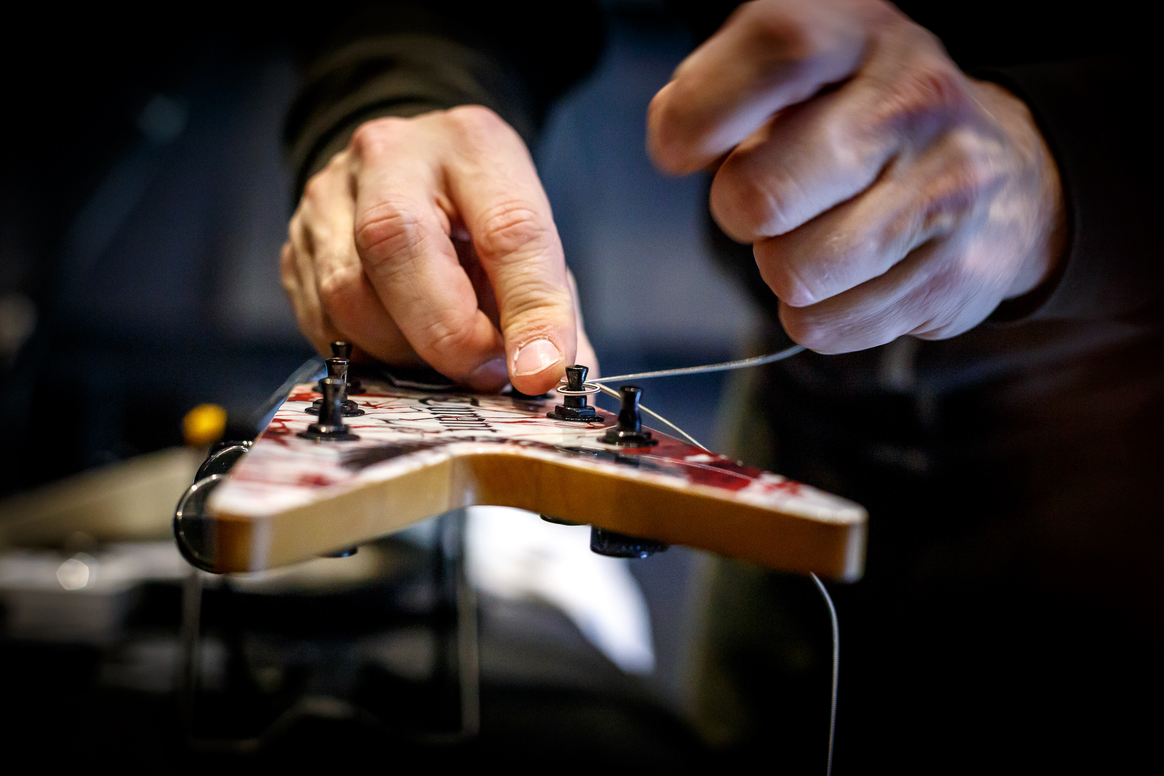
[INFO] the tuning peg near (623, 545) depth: 230 millimetres
